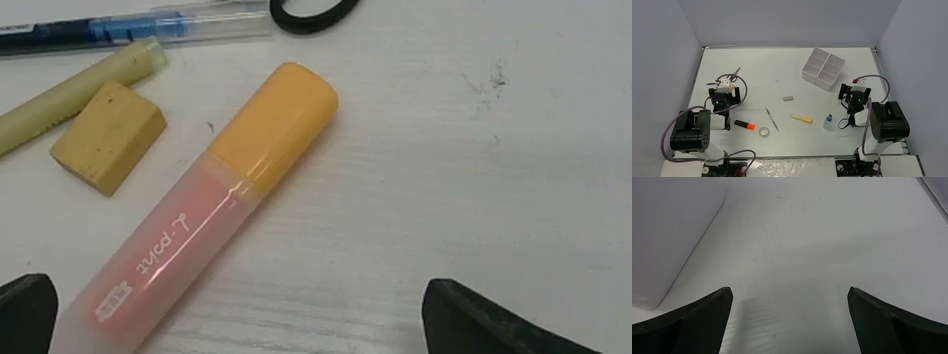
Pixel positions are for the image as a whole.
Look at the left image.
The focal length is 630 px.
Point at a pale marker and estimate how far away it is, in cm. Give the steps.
Position in the image: (196, 234)
Edges: (160, 203), (218, 253)
Size in the image = √((218 - 160)² + (253 - 203)²) = 77 px
Actual size ≈ 2.3 cm
Depth = focal length · actual size / size in the image = 630 · 2.3 / 77 = 18.8 cm
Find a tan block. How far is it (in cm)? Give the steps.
Position in the image: (108, 138)
Edges: (77, 177), (142, 97)
Size in the image = √((142 - 77)² + (177 - 97)²) = 103 px
Actual size ≈ 3.3 cm
Depth = focal length · actual size / size in the image = 630 · 3.3 / 103 = 20.2 cm
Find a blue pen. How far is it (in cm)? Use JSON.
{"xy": [74, 30], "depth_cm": 22.1}
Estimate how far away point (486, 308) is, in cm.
11.9
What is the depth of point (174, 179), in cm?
20.4
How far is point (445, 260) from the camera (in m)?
0.184
